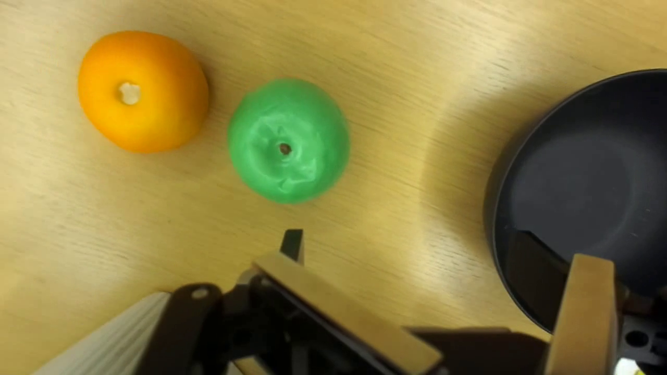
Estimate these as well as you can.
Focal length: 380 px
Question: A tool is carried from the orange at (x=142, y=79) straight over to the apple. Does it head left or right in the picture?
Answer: right

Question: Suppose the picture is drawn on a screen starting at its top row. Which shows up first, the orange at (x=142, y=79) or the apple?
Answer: the orange

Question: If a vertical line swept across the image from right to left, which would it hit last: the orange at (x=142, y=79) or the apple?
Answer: the orange

